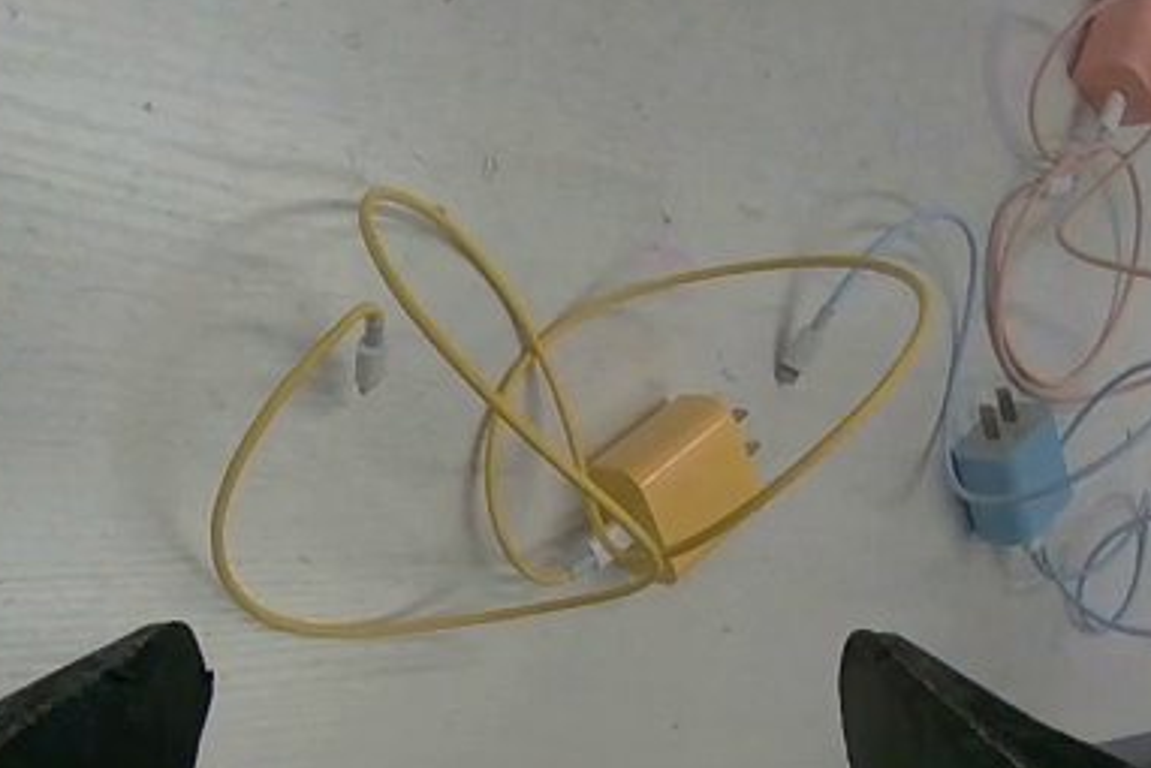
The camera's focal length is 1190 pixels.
With pixel x increasing to the right, is the light blue plug at x=1007, y=459's x-coordinate minus the image centre's x positive or negative?
positive
Is more or less of the light blue plug at x=1007, y=459 found on the photo's right half than on its left half?
more
